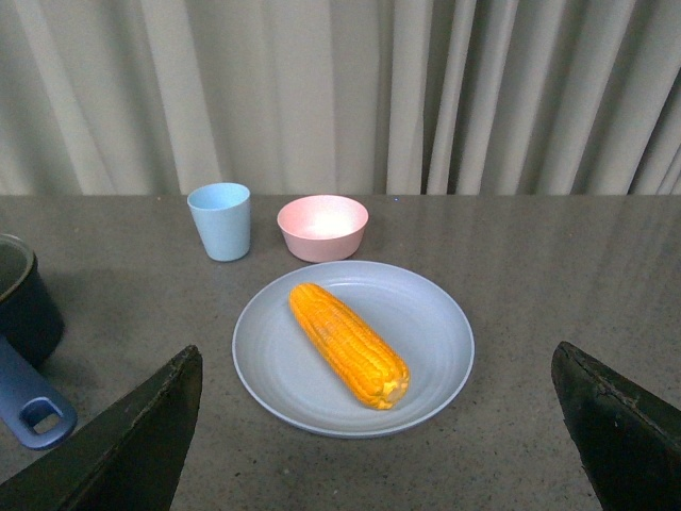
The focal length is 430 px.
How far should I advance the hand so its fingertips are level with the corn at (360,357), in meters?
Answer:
I'd say 0.191 meters.
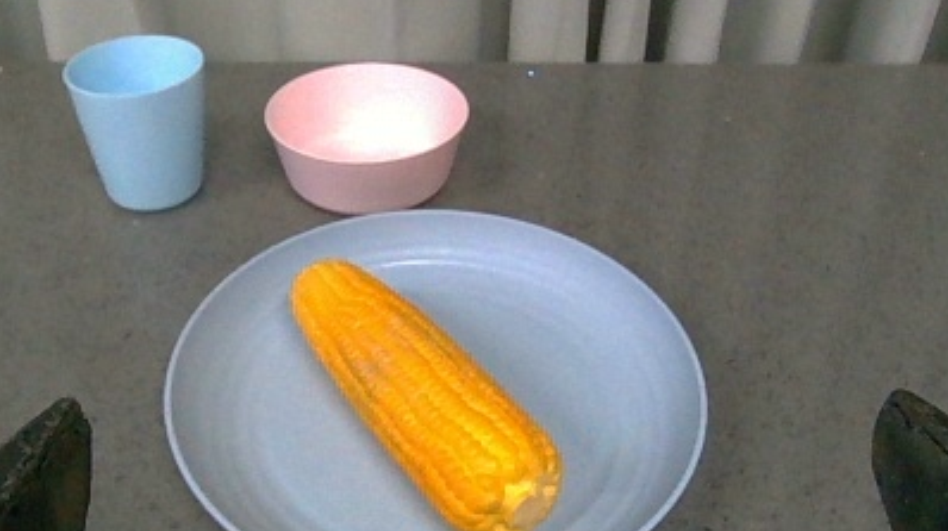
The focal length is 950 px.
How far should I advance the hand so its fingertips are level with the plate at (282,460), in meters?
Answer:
I'd say 0.213 meters.
